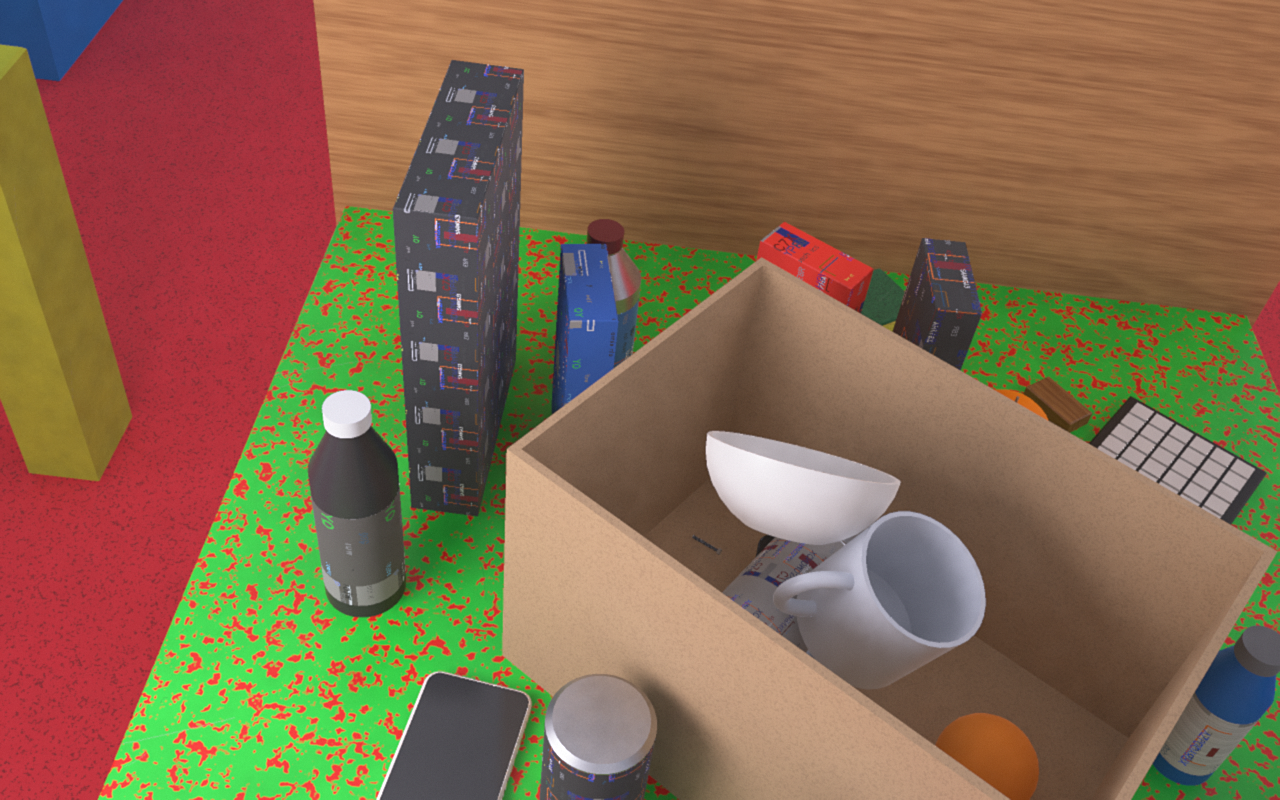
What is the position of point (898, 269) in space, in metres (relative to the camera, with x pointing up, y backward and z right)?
(0.131, -1.243, 0.259)

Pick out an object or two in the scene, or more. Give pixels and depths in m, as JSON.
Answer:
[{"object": "bottle", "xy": [1222, 707], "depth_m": 0.805}, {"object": "can", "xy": [597, 740], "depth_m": 0.716}]

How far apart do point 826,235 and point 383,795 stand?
2.252ft

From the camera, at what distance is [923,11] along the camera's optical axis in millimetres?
1048

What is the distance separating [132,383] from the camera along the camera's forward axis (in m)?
1.969

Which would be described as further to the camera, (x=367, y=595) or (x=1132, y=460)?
(x=1132, y=460)

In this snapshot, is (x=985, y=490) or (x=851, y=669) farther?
(x=985, y=490)

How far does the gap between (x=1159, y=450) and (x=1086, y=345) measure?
0.153m

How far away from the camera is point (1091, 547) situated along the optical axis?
2.686ft

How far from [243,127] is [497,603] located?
184.3cm

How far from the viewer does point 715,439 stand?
2.464ft

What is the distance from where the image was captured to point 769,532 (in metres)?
0.749

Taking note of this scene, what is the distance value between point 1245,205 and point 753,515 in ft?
2.282

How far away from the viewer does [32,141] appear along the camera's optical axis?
1509 millimetres

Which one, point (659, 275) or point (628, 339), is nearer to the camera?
point (628, 339)

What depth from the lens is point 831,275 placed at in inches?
38.15

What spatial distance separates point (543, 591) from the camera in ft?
2.624

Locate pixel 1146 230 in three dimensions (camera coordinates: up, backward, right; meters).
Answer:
(0.162, -1.186, 0.484)
